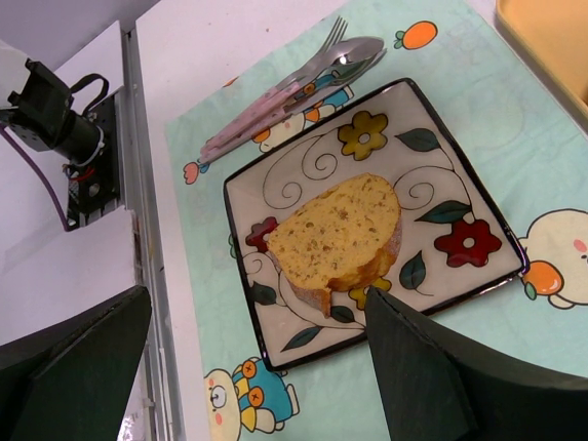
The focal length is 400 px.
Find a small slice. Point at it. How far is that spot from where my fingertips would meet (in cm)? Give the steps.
Where the fingertips would meet: at (257, 297), depth ~ 14.9 cm
Small slice: at (339, 243), depth ~ 32.1 cm
Forward = object depth - fingertip depth = 32.1 - 14.9 = 17.2 cm
Right of the fingertips ~ 5.8 cm
Down from the fingertips ~ -2.4 cm
Straight-line distance = sqrt(forward**2 + right**2 + down**2) = sqrt(17.2**2 + 5.8**2 + (-2.4)**2) = 18.3 cm
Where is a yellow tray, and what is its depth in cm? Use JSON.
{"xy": [559, 31], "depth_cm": 32.7}
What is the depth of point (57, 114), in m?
0.50
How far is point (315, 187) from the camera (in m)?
0.38
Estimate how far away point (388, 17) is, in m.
0.42
